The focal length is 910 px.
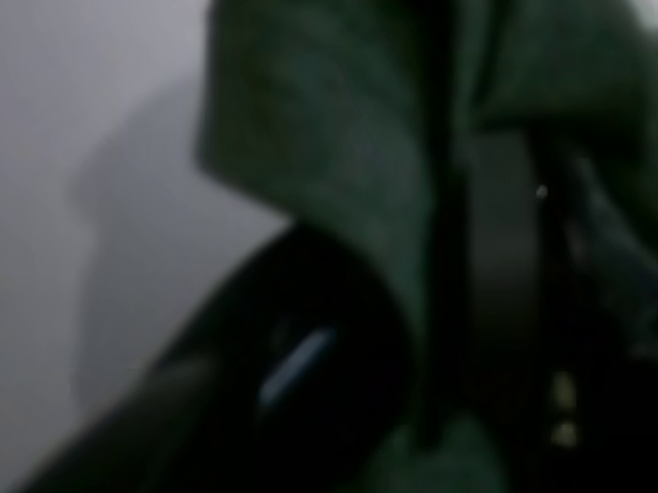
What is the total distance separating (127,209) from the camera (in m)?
0.193

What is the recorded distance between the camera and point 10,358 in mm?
194

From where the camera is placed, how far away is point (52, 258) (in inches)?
7.65

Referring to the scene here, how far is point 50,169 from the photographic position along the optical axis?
0.196 metres

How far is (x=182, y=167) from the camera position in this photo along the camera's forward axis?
7.60 inches

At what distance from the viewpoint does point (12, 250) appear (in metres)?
0.195

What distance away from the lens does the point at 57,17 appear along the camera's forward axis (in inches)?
7.83
